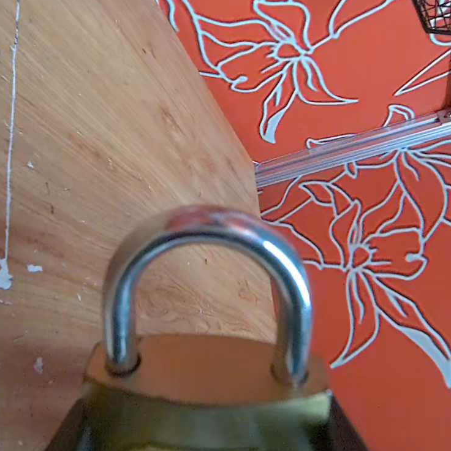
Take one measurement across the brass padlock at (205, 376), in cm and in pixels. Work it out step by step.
True size ≈ 4.7 cm
Edges: (90, 358), (330, 396)
Size in the image = √((330 − 90)² + (396 − 358)²) = 243 px
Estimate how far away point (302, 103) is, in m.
0.718
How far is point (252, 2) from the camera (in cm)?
54.5
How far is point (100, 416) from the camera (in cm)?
7.8
